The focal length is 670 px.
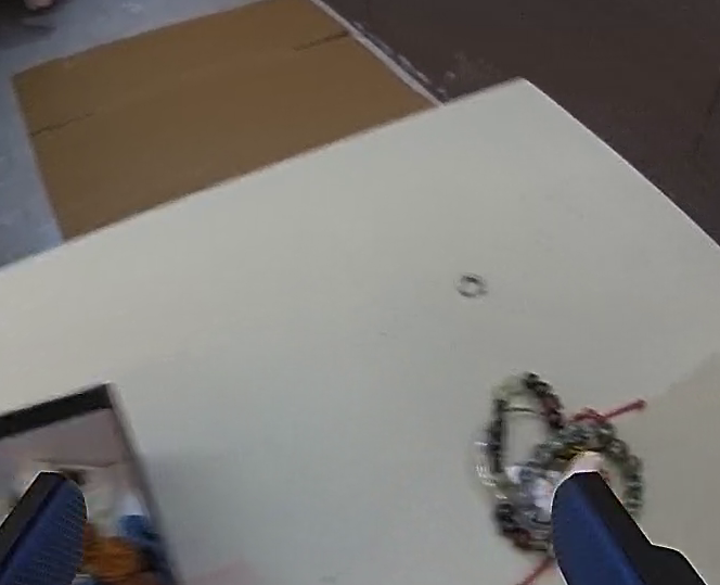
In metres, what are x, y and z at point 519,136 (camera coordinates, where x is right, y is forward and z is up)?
(0.105, 0.420, 0.101)

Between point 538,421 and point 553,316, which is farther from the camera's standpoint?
point 553,316

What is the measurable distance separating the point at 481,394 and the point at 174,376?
14.2cm

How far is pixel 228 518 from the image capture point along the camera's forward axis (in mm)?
256

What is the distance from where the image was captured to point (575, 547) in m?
0.101

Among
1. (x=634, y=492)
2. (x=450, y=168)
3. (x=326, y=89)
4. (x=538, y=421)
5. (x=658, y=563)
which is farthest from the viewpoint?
(x=326, y=89)

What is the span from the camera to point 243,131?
1.113m

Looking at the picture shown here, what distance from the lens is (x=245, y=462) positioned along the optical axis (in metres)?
0.273

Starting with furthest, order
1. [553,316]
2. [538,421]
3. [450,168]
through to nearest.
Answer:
[450,168] → [553,316] → [538,421]

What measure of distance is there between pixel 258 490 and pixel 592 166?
0.287 metres

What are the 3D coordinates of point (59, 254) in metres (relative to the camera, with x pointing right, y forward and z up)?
(-0.163, 0.336, 0.021)

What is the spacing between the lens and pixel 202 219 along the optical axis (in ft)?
1.179

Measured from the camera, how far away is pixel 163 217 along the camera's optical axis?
358 mm

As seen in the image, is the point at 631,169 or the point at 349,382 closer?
the point at 349,382

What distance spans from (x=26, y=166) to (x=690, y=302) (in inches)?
41.26

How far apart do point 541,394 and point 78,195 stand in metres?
0.900

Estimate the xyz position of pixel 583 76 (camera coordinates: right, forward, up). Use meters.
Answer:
(0.316, 0.864, 0.300)

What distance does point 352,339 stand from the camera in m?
0.317

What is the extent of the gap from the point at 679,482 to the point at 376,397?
148mm

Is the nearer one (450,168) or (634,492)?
(634,492)

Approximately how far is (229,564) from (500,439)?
128 millimetres

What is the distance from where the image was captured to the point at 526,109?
1.438ft

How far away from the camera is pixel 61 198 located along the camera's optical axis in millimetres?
990
